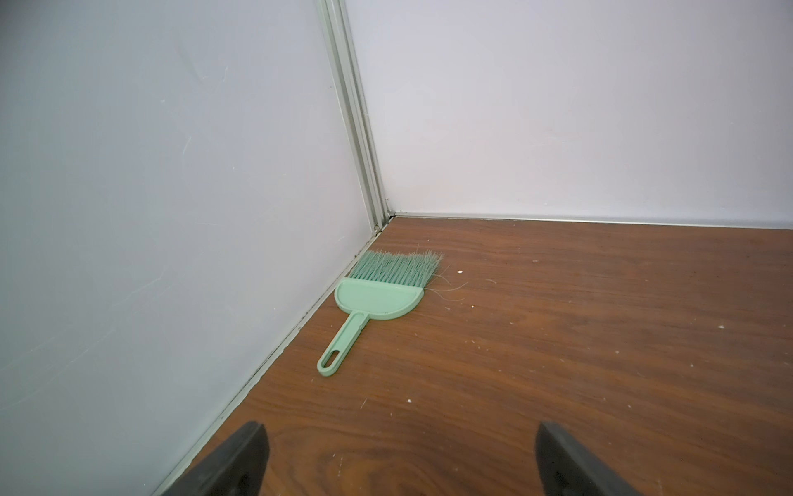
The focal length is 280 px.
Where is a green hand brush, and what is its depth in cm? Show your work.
Location: (381, 290)
Edge pixels: (317, 365), (412, 253)
Size in the image = √((412 - 317)² + (365 - 253)²) = 147 px
Physical size ≈ 18.9 cm
Distance from the camera = focal length × physical size / size in the image = 280 × 18.9 / 147 = 36.0 cm
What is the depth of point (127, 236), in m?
0.225
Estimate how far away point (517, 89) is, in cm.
37.3
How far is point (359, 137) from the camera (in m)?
0.464
